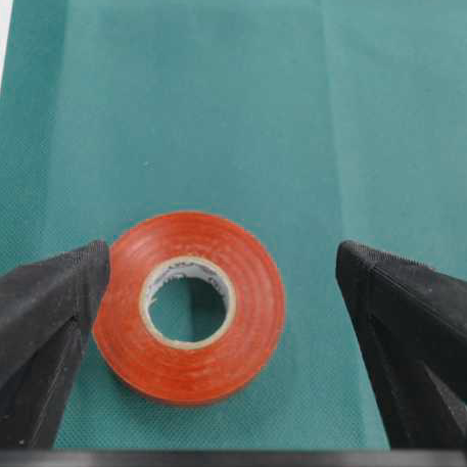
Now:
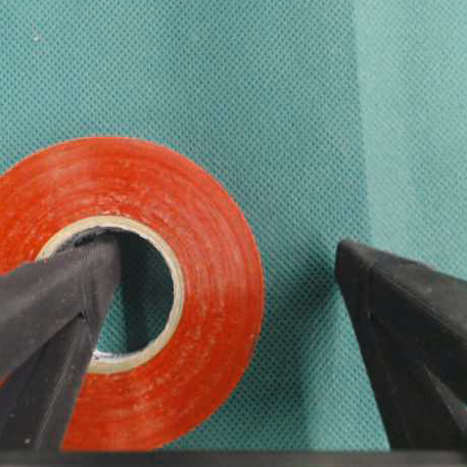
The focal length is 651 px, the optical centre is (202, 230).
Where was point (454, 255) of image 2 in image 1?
hidden
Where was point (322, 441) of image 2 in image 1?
[323, 418]
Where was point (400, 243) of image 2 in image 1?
hidden
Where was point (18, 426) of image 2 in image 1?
on the gripper
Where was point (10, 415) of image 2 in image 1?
on the gripper
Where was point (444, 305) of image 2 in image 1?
on the gripper
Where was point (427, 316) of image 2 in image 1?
on the gripper
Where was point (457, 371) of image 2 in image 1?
on the gripper
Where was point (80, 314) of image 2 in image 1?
on the gripper
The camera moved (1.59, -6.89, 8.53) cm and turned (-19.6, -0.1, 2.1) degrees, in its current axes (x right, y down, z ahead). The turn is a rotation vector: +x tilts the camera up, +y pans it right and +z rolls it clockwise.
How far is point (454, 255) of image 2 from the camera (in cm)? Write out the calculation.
In image 1: hidden, so can't triangulate
Depth ~ 16.5 cm
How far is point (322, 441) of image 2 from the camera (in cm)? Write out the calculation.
In image 1: (323, 418)
Lens distortion: small
With the camera's turn undone = (323, 418) rotated by (19.6, 0.1, -2.1) degrees = (322, 186)
Disparity in y = 186 - 441 = -255 px
Pixels from centre = 186 - 230 = -44 px
Depth = (focal length * move down - pixels from centre * move ahead) / disparity = (651 * (-6.89) - (-44) * 8.53) / (-255) = (-4485.39 - (-375.32)) / (-255) = -4110.07 / (-255) = 16.1 cm
